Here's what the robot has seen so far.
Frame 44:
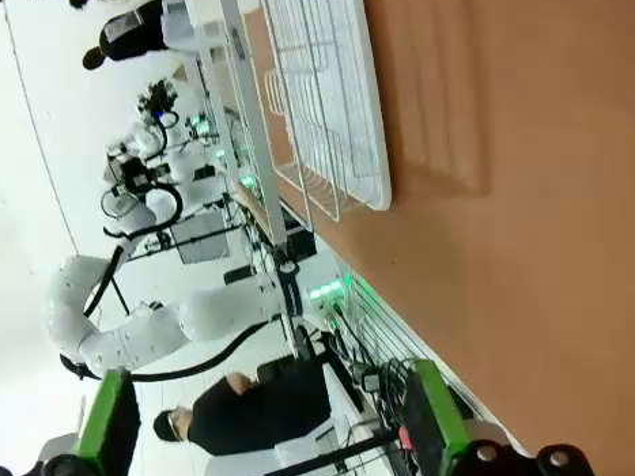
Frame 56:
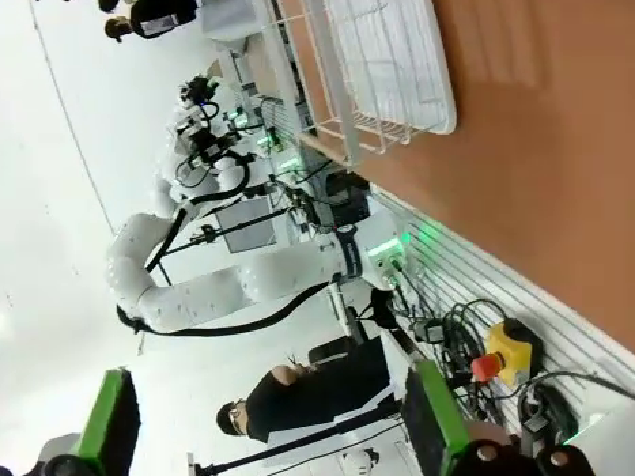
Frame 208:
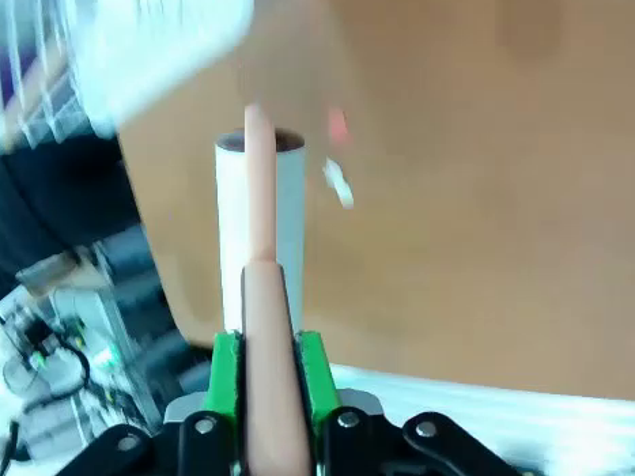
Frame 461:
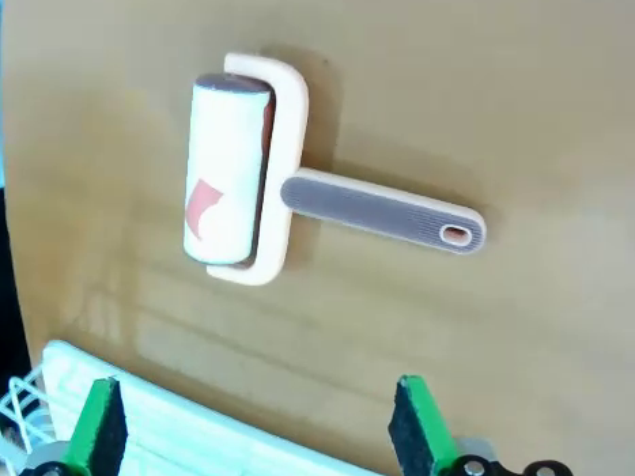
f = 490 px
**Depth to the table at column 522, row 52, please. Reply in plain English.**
The camera is 0.231 m from the table at column 522, row 52.

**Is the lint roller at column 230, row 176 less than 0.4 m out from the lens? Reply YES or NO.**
YES

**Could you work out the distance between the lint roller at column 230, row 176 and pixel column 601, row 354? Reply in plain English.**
Approximately 0.260 m.

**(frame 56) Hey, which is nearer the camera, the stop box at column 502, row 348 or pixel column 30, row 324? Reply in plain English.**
The stop box at column 502, row 348 is in front.

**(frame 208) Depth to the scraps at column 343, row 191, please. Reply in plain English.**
I'd say 0.591 m.

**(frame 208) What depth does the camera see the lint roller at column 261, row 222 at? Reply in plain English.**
Roughly 0.206 m.

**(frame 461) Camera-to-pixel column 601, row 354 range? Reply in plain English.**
About 0.282 m from the camera.

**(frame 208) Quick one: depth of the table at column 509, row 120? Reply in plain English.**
0.424 m, roughly.

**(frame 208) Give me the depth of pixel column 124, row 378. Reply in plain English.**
That's 1.740 m.

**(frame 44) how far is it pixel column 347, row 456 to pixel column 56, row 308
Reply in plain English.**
About 0.703 m apart.

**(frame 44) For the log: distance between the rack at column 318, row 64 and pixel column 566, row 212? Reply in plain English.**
roughly 0.454 m

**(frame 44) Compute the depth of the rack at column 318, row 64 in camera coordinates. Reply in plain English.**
It's roughly 0.654 m from the lens.

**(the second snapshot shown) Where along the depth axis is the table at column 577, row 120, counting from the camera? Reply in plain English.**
Somewhere near 0.366 m.

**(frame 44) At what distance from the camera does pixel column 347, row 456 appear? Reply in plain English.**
Depth: 0.852 m.

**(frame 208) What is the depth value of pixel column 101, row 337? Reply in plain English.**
That's 1.807 m.

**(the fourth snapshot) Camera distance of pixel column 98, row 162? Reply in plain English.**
Maybe 0.345 m.

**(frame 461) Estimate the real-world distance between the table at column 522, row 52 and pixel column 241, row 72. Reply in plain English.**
The distance is about 0.153 m.

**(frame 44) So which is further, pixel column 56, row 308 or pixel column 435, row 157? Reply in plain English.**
Pixel column 56, row 308 is further.

